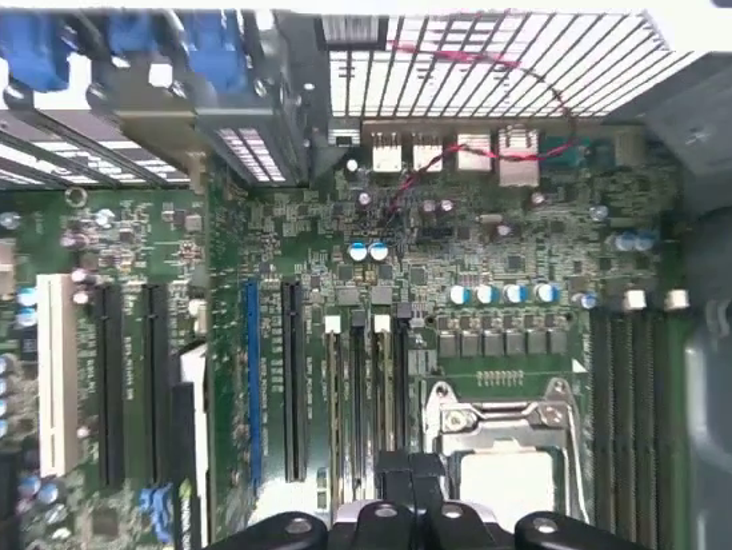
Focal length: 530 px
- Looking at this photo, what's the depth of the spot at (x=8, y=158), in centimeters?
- ~18.3 cm.
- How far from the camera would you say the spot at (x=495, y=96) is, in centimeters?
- ~18.5 cm.
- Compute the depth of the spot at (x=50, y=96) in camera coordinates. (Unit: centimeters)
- ~13.2 cm.
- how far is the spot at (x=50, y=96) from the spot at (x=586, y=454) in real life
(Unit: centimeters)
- ~25.2 cm.
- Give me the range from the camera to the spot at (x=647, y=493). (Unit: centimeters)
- ~24.8 cm.
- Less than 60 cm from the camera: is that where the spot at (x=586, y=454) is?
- Yes.
